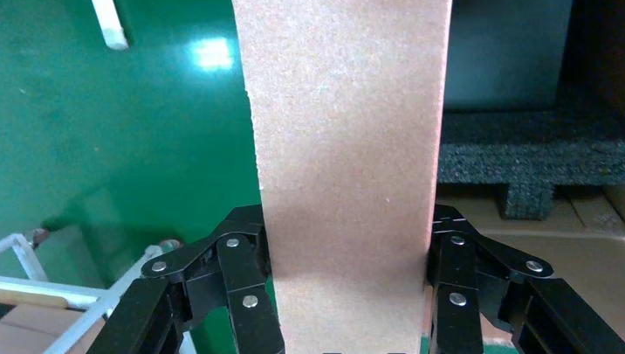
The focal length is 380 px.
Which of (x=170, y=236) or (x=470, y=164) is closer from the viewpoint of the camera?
(x=470, y=164)

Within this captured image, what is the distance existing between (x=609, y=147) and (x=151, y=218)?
4.318ft

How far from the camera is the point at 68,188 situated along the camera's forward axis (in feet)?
4.473

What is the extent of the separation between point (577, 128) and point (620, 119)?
0.047m

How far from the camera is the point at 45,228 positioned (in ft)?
5.072

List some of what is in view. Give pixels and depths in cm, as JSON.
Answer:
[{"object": "black foam", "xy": [537, 149], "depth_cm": 34.6}]

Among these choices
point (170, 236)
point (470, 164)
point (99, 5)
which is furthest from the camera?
point (170, 236)

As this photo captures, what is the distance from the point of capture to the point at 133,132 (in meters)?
1.137

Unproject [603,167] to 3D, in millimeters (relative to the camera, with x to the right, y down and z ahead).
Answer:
(263, -9, 340)

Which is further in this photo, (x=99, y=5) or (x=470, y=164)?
(x=99, y=5)

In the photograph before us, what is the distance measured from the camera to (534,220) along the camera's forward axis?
384 mm

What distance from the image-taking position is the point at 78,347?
38.45 inches

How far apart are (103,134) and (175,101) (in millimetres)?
311

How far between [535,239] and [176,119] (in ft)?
3.121

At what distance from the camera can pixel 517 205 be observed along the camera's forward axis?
37.9 centimetres

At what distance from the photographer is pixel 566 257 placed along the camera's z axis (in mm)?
332

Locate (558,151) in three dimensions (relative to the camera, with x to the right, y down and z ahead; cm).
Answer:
(22.3, -2.3, 34.3)

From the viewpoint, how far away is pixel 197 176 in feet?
3.830
